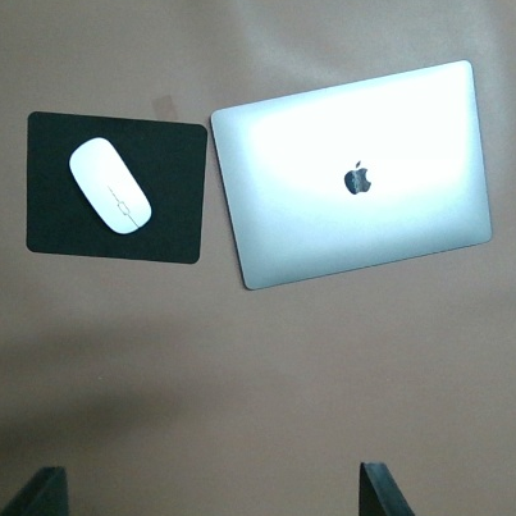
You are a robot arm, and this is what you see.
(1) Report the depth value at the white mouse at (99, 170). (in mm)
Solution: Approximately 557 mm.
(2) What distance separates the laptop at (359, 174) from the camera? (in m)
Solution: It's about 0.58 m away.
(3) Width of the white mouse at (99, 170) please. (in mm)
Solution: Something like 57 mm.
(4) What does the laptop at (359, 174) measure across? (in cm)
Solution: Around 21 cm, I'd say.
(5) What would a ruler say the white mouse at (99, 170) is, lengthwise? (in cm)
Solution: It measures roughly 11 cm.
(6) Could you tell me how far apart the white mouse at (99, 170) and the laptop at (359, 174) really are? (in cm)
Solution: Just about 30 cm.
